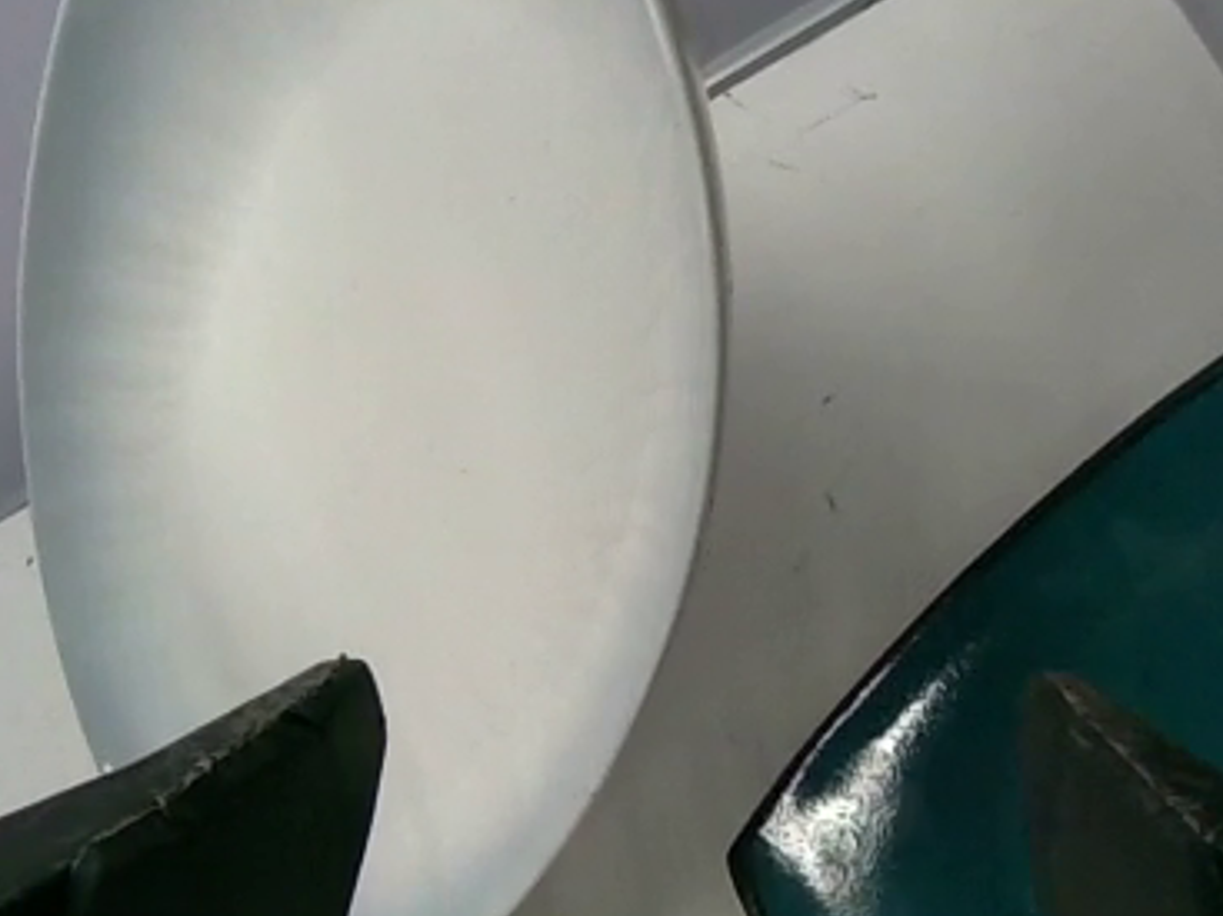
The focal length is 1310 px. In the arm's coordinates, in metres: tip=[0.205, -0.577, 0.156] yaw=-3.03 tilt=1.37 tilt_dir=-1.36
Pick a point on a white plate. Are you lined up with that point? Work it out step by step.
White plate: pixel (374, 258)
Going straight down, the gripper lands at: (988, 902)
Offset right in the image ≈ -0.084 m
Offset up in the image ≈ 0.110 m
Image right, in the arm's axes = (cos(yaw), sin(yaw)) = (cos(-3.03), sin(-3.03)) = (-0.994, -0.111)
Image up, in the arm's axes = (-sin(yaw), cos(yaw)) = (0.111, -0.994)
Move = offset right × image right + offset up × image up = -0.084 × (-0.994, -0.111) + 0.110 × (0.111, -0.994) = (0.096, -0.100) m
Goal = tip + move = (0.205, -0.577) + (0.096, -0.100) = (0.301, -0.677) m
Distance to move = √(0.096² + (-0.100)²) = 0.139 m
Lined up (within 0.02 m)? 0.139 ≥ 0.02, so no
